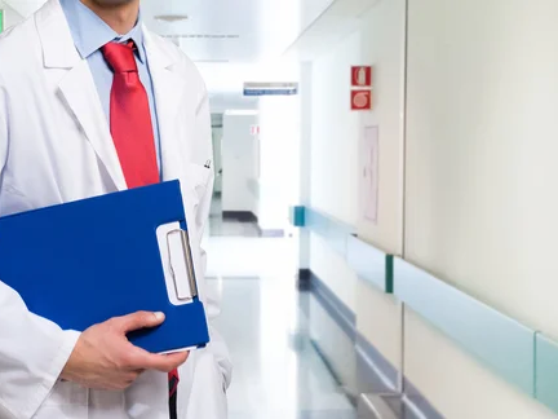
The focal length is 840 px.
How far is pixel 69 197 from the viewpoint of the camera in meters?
1.23

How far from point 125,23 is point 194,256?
1.31 ft

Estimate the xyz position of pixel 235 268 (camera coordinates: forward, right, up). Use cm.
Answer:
(1259, -65, -89)

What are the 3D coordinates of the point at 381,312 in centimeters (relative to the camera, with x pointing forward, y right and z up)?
(674, 82, -83)

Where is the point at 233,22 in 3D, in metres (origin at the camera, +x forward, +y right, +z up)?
(7.94, -0.44, 1.78)

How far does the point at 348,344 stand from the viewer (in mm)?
7690

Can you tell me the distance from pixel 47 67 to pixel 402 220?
490 cm

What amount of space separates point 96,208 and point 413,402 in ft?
15.7

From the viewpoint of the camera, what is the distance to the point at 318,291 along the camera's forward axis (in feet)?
34.5

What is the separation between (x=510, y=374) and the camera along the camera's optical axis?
362cm

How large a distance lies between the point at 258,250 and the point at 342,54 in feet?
23.4

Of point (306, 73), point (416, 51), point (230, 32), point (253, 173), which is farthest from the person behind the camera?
point (253, 173)

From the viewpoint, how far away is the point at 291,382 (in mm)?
6205

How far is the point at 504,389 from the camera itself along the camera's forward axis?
393 centimetres

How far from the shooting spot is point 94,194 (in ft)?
4.08

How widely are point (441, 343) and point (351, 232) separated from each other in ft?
9.55

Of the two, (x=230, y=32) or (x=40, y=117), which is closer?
(x=40, y=117)

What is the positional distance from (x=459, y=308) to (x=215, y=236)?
13839mm

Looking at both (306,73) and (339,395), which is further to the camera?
(306,73)

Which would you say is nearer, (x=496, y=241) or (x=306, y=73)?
(x=496, y=241)

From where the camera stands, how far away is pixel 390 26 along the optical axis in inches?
252

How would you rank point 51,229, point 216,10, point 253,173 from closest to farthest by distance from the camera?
point 51,229, point 216,10, point 253,173

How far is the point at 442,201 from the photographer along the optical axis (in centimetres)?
496
